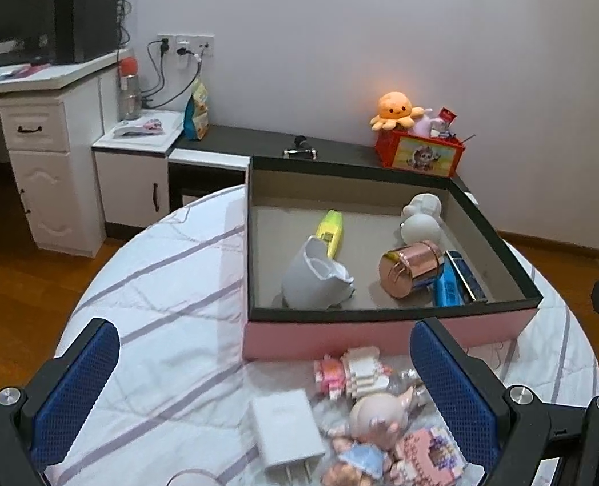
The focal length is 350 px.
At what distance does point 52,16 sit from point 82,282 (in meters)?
0.994

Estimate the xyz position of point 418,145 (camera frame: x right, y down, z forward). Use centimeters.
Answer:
(46.8, -36.8, 127.4)

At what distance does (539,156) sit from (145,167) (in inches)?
73.86

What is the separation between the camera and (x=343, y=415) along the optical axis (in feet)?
0.771

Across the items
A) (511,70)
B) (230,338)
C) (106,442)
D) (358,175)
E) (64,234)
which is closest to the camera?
(106,442)

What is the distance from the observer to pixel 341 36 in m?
1.216

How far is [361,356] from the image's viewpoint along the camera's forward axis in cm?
25.1

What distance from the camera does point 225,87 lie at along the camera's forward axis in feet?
4.383

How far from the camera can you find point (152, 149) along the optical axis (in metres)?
1.105

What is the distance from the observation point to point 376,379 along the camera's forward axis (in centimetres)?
23.9

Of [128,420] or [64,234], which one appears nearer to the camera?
[128,420]

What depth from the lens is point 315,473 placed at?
0.642ft

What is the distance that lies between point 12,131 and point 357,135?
1374 mm

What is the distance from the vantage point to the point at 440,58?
1.255 metres

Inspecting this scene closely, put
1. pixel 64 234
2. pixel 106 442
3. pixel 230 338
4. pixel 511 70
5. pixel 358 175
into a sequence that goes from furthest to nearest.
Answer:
1. pixel 511 70
2. pixel 64 234
3. pixel 358 175
4. pixel 230 338
5. pixel 106 442

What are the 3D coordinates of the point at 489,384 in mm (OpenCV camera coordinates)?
(48, 36, 74)

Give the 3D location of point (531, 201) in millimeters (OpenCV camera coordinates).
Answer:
(1328, -204, 1676)

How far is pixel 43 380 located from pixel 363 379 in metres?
0.212

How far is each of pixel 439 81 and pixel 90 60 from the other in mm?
1408

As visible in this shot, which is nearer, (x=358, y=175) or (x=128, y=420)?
(x=128, y=420)

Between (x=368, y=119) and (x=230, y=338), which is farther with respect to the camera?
(x=368, y=119)

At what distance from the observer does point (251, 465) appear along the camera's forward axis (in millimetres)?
193

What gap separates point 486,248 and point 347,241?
0.170m
